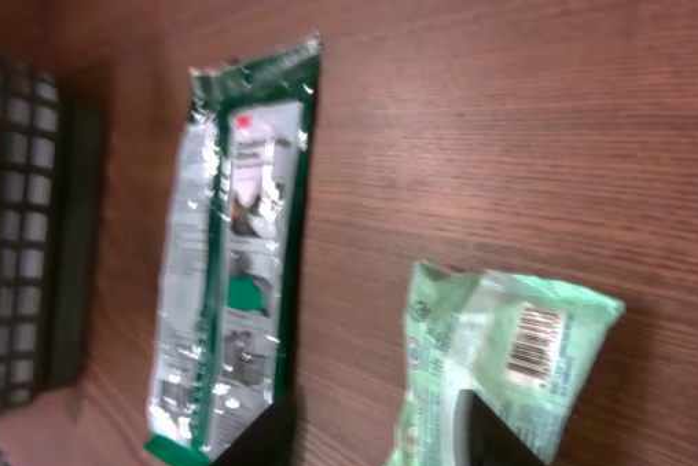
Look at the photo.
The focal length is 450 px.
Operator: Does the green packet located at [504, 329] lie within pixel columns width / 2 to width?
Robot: yes
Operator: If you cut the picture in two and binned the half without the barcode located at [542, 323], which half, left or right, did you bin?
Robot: left
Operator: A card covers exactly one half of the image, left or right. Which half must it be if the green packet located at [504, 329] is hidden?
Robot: right
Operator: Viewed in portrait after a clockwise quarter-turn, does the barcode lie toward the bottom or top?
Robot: bottom
